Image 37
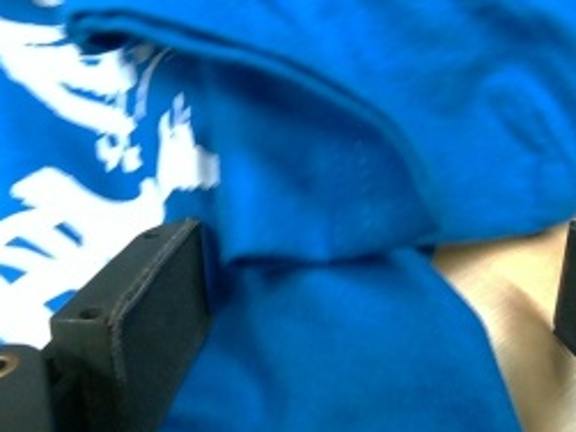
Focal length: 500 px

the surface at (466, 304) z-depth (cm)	9.6
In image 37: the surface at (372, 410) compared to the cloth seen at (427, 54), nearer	surface at (372, 410)
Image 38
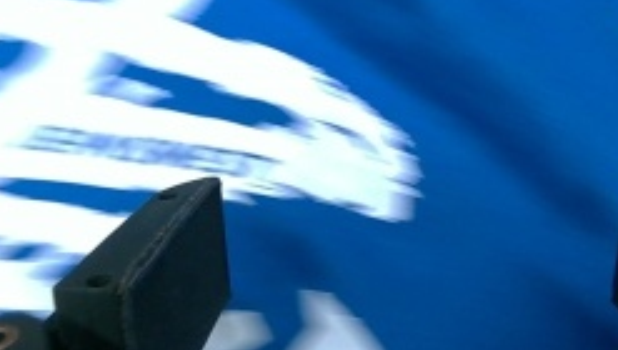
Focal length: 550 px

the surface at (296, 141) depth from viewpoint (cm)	10.7
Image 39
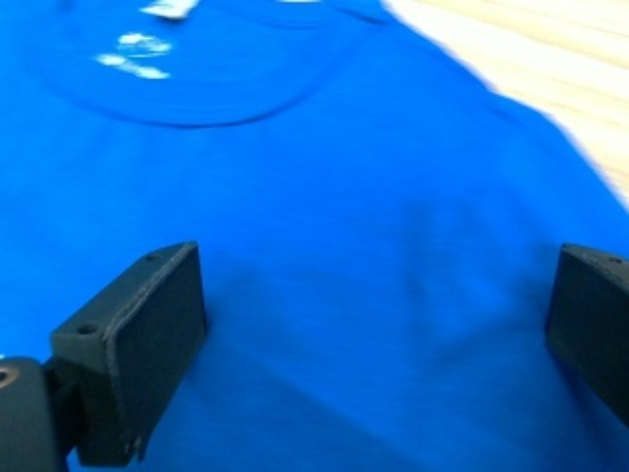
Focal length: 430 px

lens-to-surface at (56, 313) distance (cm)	9.2
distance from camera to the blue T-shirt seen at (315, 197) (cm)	10.1
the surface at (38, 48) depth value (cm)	14.9
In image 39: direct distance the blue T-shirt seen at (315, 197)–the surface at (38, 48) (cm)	11.9
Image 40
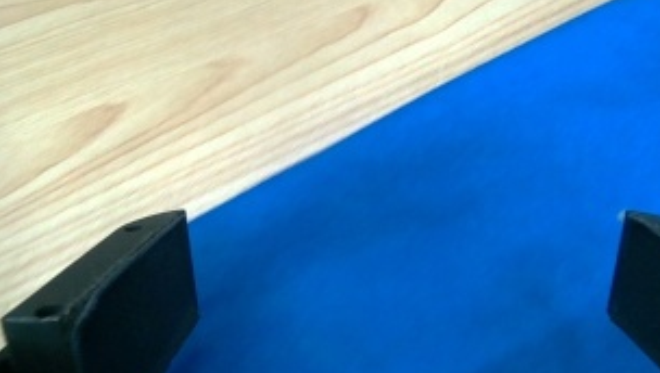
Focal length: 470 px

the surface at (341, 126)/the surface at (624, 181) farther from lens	surface at (341, 126)
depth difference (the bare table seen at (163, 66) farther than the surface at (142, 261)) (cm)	7.5
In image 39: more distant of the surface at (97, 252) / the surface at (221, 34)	surface at (221, 34)
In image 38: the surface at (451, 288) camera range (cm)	9.2
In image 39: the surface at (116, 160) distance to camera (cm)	11.2
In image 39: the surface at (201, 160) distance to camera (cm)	11.1
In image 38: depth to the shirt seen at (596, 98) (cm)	10.9
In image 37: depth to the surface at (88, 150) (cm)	11.3
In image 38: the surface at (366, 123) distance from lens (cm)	11.0
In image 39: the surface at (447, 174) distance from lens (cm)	10.1
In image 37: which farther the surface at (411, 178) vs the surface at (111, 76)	surface at (111, 76)
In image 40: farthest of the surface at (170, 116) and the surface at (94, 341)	surface at (170, 116)
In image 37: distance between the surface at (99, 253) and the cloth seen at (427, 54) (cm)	8.9
